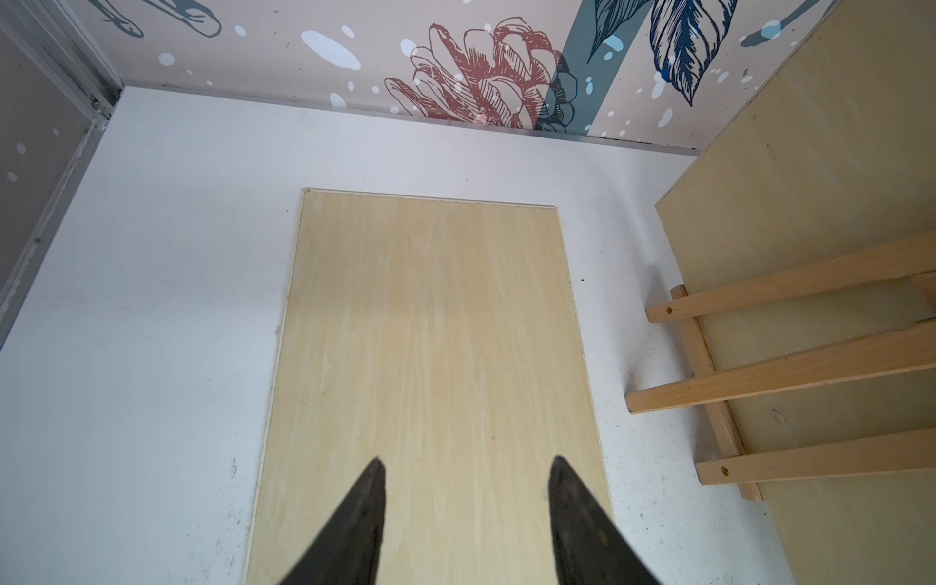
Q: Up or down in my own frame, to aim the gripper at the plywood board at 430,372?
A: down
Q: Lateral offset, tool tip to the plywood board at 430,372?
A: left 3.2 cm
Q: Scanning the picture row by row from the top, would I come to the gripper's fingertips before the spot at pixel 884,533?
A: yes
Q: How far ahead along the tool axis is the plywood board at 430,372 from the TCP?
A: approx. 17.5 cm
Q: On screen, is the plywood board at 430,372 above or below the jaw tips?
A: above
